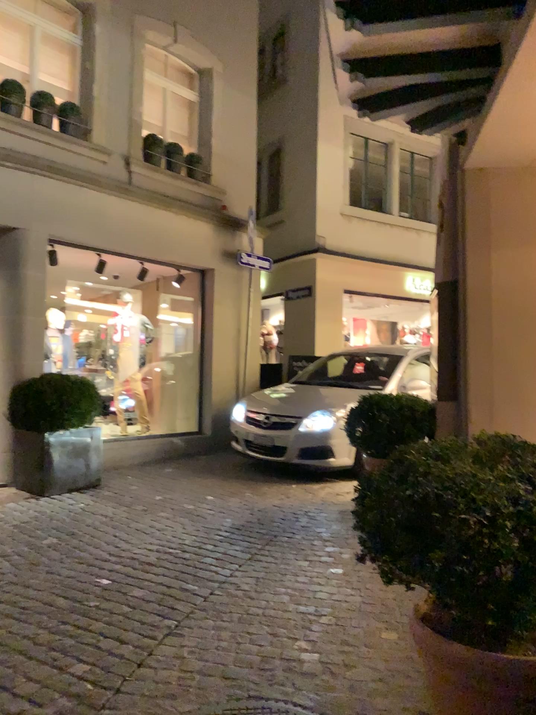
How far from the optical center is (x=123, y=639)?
2715 millimetres

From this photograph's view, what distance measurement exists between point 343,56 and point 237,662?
316cm

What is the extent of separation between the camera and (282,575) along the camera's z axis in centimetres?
352

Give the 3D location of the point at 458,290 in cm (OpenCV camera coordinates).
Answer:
(151, -47, 467)

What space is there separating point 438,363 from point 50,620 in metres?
3.26

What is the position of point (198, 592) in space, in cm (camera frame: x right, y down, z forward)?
(-38, 134, 327)

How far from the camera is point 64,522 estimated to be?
4582 mm

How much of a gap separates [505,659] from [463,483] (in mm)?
500

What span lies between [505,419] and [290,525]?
1831 mm

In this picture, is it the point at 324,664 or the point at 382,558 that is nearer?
the point at 382,558

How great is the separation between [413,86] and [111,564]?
3446mm

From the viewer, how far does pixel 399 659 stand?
2535 mm

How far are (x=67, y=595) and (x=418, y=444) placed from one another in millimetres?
2253

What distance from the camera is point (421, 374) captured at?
4926 mm

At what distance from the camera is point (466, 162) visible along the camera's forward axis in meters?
4.53

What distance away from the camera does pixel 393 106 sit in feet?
12.8

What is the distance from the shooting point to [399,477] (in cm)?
208

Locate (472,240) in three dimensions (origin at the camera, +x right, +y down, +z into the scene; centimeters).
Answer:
(163, -87, 470)

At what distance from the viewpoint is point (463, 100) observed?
3.64m
